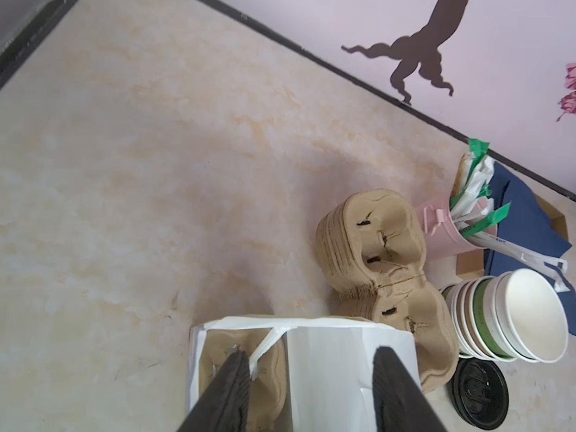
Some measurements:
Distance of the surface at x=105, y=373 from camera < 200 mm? no
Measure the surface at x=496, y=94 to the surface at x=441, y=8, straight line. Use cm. 22.6 cm
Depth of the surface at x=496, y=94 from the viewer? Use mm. 601 mm
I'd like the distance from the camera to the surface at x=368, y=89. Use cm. 64.2 cm
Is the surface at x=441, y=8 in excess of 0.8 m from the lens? no
